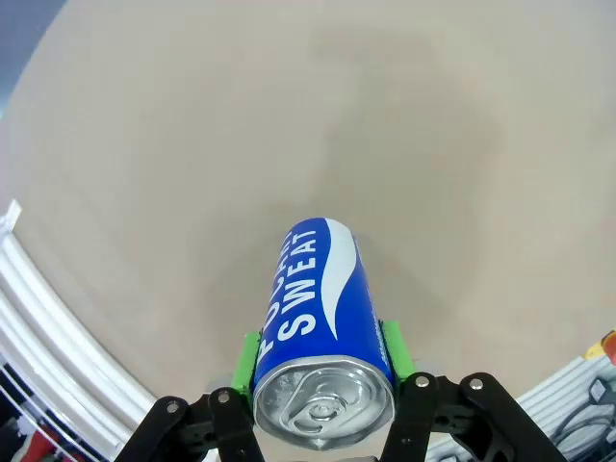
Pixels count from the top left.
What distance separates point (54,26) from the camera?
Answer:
Approximately 207 mm.
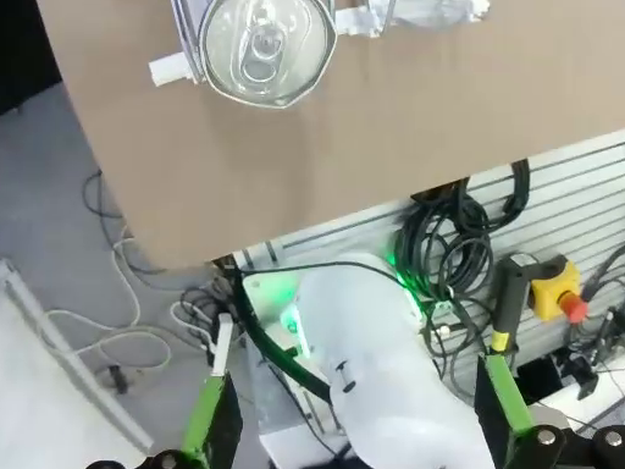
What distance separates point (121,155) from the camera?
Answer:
Approximately 305 mm.
